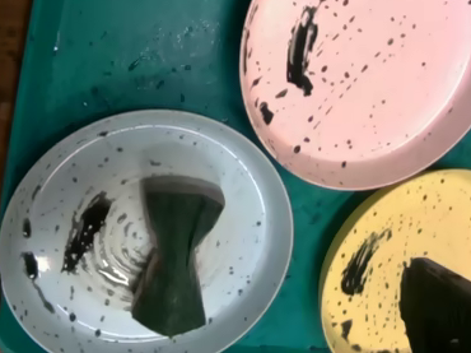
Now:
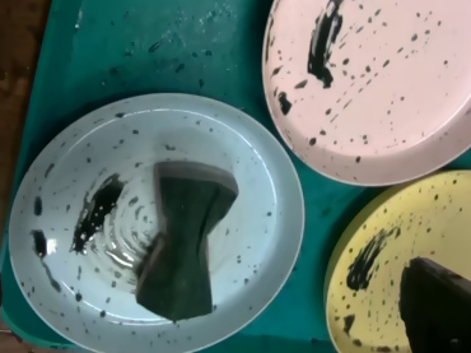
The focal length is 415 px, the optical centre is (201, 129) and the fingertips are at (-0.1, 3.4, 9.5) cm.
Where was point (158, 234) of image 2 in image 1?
[151, 250]
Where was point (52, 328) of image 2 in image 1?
[47, 350]
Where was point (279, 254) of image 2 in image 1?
[271, 263]
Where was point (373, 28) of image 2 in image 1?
[349, 35]
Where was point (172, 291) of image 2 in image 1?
[165, 306]
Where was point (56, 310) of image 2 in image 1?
[50, 331]
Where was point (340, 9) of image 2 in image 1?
[315, 18]
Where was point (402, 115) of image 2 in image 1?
[385, 118]
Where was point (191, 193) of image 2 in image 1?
[176, 206]
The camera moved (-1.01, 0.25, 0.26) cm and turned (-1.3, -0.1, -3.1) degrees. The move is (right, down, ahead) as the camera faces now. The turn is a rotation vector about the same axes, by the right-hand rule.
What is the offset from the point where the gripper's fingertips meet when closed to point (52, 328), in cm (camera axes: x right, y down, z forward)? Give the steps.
Same point in image 1: (47, 350)
Lens distortion: small
Corrected for the turn = (47, 350) rotated by (1.3, 0.1, 3.1) degrees = (38, 329)
Parallax in x = 38 - 52 = -14 px
Pixels from centre = 38 - 201 = -163 px
Depth = (focal length · move right - pixels from centre · move ahead) / parallax = (415 · (-1.01) - (-163) · 0.26) / (-14) = (-419.15 - (-42.38)) / (-14) = -376.77 / (-14) = 26.9 cm
Right of the camera = (x - centre x) · depth / focal length = (52 - 201) · 26.9 / 415 = -9.7 cm
Down from the camera = (y - centre y) · depth / focal length = (328 - 129) · 26.9 / 415 = 12.9 cm
Offset = (right, down, depth) - fingertips = (-9.7, 12.9, 26.9) - (-0.1, 3.4, 9.5) = (-9.6, 9.5, 17.4) cm
Is that point where the fingertips would close? no
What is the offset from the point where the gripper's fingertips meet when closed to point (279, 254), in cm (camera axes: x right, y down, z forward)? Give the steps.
Same point in image 1: (271, 263)
Lens distortion: small
Corrected for the turn = (271, 263) rotated by (1.3, 0.1, 3.1) degrees = (264, 256)
Parallax in x = 264 - 279 = -15 px
Pixels from centre = 264 - 201 = 63 px
Depth = (focal length · move right - pixels from centre · move ahead) / parallax = (415 · (-1.01) - 63 · 0.26) / (-15) = (-419.15 - 16.38) / (-15) = -435.53 / (-15) = 29.0 cm
Right of the camera = (x - centre x) · depth / focal length = (279 - 201) · 29.0 / 415 = 5.5 cm
Down from the camera = (y - centre y) · depth / focal length = (254 - 129) · 29.0 / 415 = 8.7 cm
Offset = (right, down, depth) - fingertips = (5.5, 8.7, 29.0) - (-0.1, 3.4, 9.5) = (5.6, 5.3, 19.5) cm
Is that point where the fingertips would close? no
